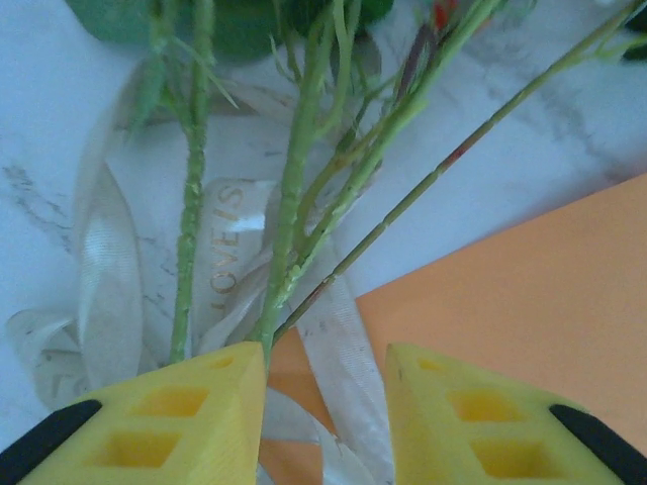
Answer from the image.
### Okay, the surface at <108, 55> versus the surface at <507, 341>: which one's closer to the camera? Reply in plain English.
It's the surface at <108, 55>.

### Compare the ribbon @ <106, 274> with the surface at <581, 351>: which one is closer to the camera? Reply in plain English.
The ribbon @ <106, 274> is nearer.

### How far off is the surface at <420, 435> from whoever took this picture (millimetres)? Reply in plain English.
I'd say 65 mm.

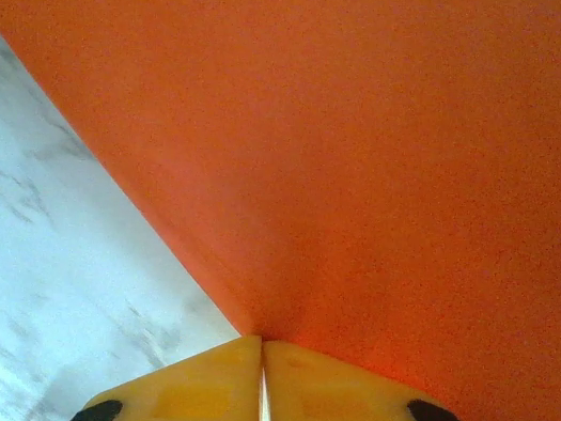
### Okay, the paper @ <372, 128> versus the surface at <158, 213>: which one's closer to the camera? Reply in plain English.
It's the paper @ <372, 128>.

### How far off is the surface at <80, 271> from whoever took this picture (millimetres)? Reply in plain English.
I'd say 108 mm.

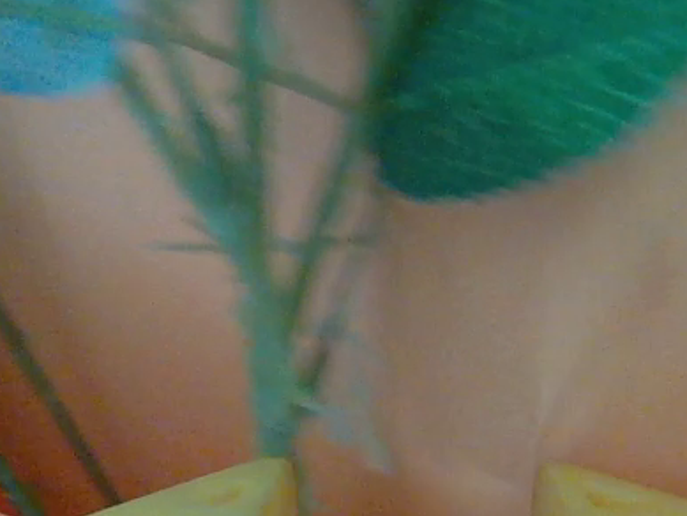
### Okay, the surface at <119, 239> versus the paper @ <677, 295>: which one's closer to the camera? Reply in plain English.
It's the paper @ <677, 295>.

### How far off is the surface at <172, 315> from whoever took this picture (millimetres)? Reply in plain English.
I'd say 127 mm.

